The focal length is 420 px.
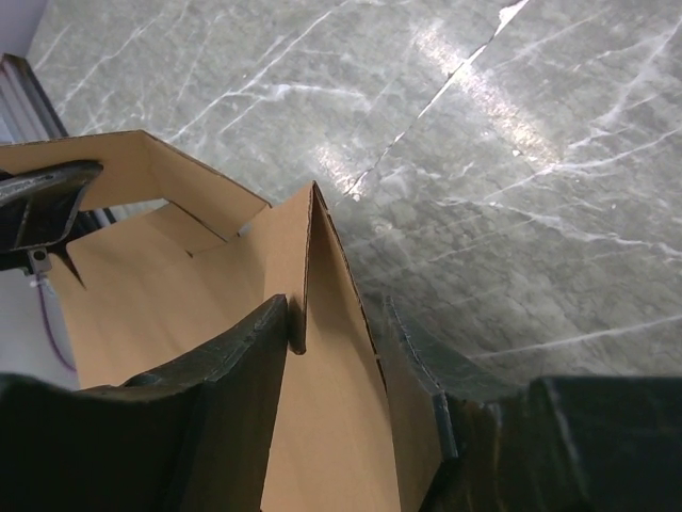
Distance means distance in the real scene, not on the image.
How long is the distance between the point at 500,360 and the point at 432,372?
8.99 inches

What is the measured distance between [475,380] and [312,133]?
306mm

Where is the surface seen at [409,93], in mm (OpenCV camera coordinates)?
(45, -118, 307)

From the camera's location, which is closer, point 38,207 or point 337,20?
point 38,207

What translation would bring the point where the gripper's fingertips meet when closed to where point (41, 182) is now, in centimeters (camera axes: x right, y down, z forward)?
(-13.9, -5.2, 4.5)

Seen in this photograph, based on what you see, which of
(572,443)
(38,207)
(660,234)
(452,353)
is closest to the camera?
(572,443)

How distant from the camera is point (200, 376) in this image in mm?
77

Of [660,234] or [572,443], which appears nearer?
[572,443]

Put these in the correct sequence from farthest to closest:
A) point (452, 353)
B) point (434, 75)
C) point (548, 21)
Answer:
point (434, 75)
point (548, 21)
point (452, 353)

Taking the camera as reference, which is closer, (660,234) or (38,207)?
(38,207)

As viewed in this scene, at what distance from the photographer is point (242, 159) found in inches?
15.39

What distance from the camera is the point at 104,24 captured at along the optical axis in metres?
0.487

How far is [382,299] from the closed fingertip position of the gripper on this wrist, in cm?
18.1

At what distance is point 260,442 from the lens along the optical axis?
10.4 centimetres

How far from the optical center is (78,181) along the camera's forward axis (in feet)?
0.672

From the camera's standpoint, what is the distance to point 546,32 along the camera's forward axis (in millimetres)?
261

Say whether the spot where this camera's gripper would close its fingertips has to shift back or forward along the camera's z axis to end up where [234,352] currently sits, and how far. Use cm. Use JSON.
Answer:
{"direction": "back", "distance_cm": 5.8}

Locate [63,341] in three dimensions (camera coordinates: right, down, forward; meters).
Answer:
(-0.399, 0.123, 0.579)

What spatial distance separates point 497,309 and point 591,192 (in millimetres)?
94

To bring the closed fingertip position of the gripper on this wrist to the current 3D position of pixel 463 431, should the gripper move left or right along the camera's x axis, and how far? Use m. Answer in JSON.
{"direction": "right", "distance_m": 0.019}

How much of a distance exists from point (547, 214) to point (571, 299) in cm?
5.5

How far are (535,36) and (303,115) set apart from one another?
7.21 inches

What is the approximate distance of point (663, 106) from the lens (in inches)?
9.21

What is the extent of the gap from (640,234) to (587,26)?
129 millimetres

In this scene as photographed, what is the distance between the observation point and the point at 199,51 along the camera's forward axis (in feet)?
1.352

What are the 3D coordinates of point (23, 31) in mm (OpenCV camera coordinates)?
(-451, -308, 577)

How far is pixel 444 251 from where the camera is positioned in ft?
0.987
